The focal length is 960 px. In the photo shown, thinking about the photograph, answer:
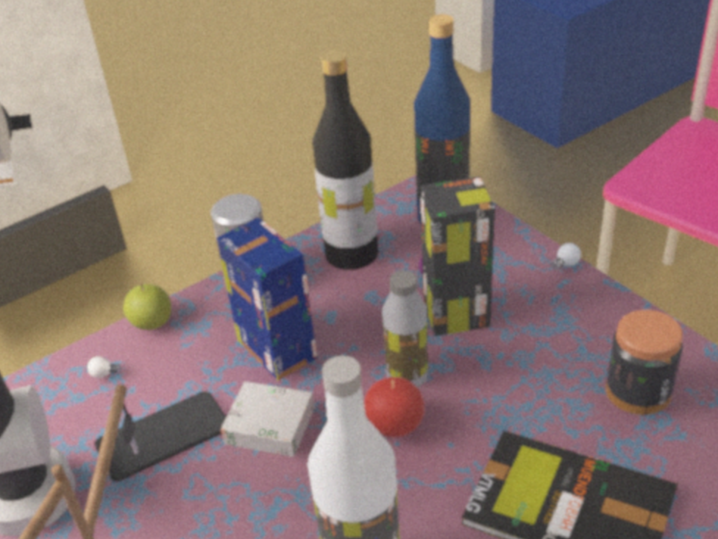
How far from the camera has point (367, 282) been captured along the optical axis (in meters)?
1.303

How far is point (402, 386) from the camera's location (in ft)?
3.487

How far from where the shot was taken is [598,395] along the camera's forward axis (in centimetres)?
111.7

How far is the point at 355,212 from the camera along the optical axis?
4.150 ft

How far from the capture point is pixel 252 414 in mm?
1093

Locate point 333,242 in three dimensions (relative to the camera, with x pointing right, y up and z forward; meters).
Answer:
(-0.035, 0.036, 1.302)

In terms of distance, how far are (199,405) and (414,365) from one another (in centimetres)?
26.1

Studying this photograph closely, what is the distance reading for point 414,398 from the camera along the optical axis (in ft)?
3.472

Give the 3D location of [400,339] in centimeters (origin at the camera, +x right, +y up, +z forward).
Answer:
(4.8, -8.0, 109.3)

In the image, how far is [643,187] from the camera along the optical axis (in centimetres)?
222.5

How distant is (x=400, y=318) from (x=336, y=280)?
0.250 metres

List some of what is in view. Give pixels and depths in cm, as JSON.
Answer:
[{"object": "box", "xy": [268, 418], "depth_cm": 108.6}, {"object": "phone", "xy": [165, 435], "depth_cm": 110.2}, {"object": "book", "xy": [573, 507], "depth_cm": 98.5}]

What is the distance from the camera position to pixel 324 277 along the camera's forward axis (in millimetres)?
1317
